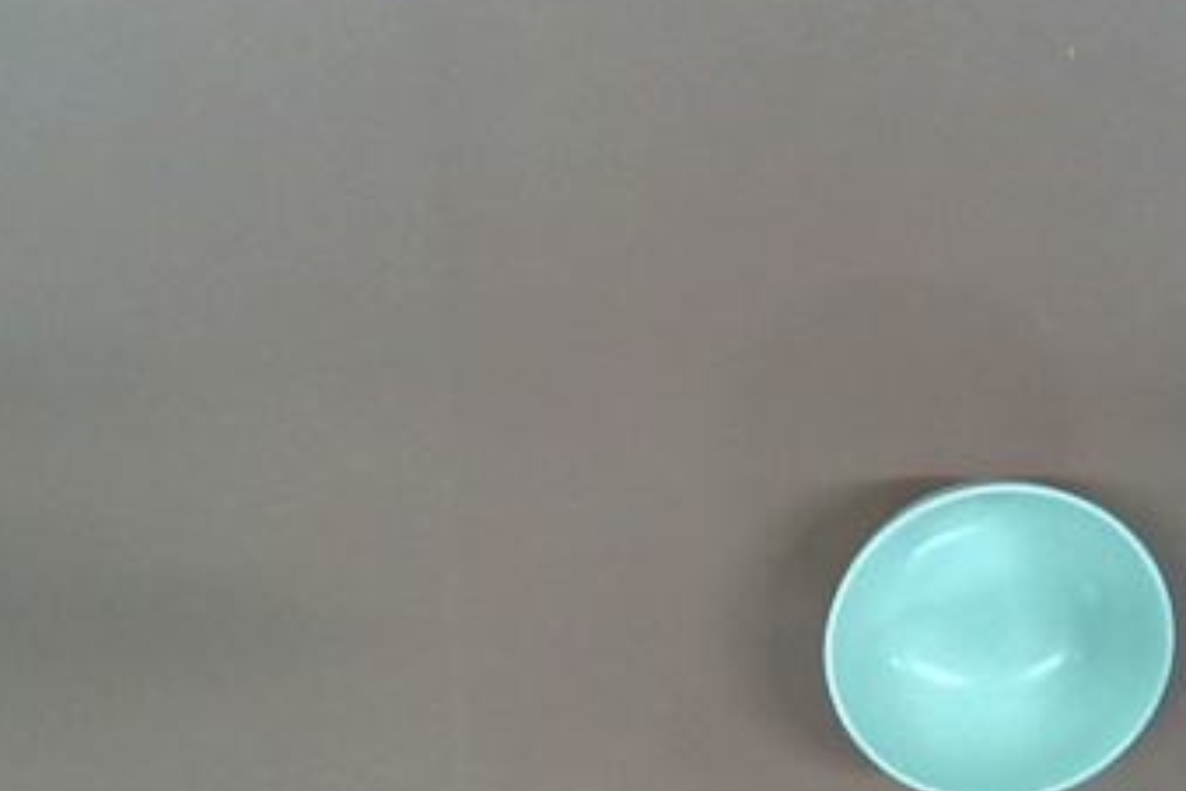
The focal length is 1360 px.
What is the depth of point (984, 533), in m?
0.556
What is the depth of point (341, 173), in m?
0.519
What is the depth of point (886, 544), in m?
0.541
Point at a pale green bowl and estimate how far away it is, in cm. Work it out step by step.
Position in the image: (1002, 628)
Edge pixels: (827, 644), (1173, 644)
Size in pixels = 1173 - 827 = 346 px
Real size ≈ 13.5 cm
Distance from the camera = focal length * real size / size in pixels = 1360 * 13.5 / 346 = 53.1 cm
